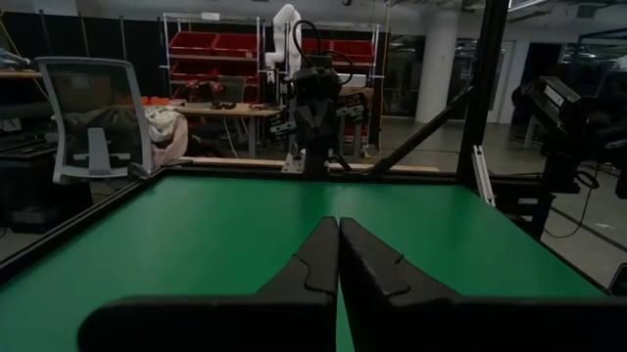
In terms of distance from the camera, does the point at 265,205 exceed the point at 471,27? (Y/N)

N

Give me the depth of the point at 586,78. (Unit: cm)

446 cm

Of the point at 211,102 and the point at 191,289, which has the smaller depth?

the point at 191,289

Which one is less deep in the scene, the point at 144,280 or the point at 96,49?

the point at 144,280

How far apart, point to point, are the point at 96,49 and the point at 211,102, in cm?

215 cm

